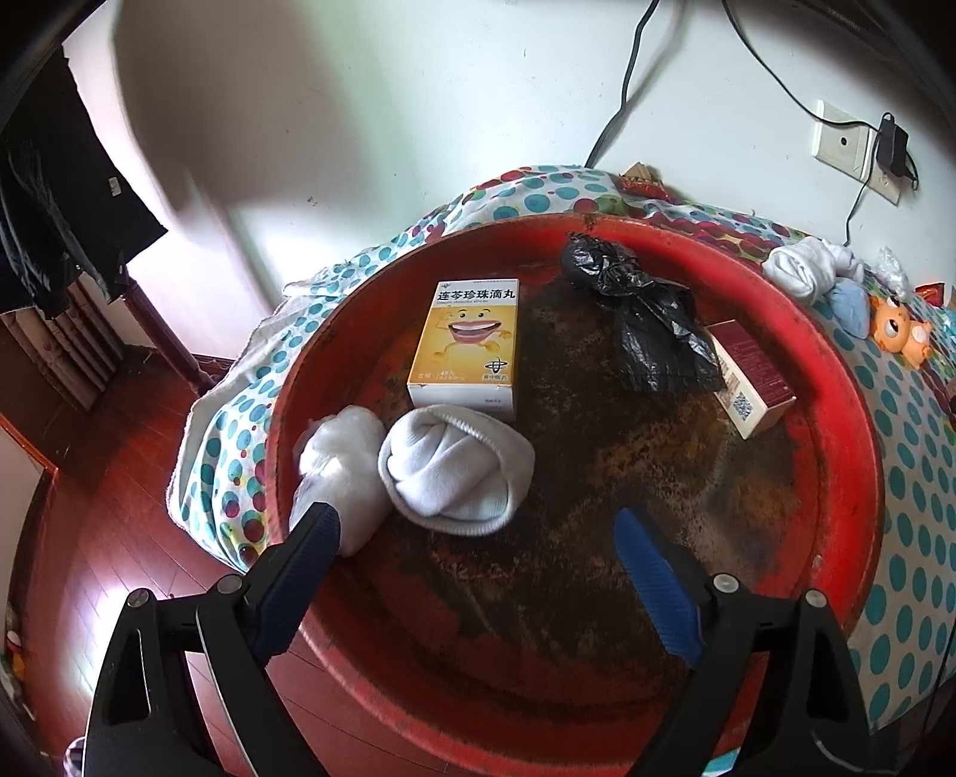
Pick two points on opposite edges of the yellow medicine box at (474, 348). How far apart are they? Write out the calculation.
Actual size ≈ 5.1 cm
Opposite edges: (417, 346), (516, 350)
Apparent size = √((516 - 417)² + (350 - 346)²) = 99 px
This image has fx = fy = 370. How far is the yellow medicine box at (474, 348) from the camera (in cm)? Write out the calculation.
Depth = focal length · actual size / apparent size = 370 · 5.1 / 99 = 19.1 cm
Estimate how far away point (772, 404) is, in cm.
14.0
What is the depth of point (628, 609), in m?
0.126
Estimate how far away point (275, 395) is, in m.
0.371
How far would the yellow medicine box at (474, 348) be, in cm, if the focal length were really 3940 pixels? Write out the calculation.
Depth = focal length · actual size / apparent size = 3940 · 5.1 / 99 = 203.0 cm
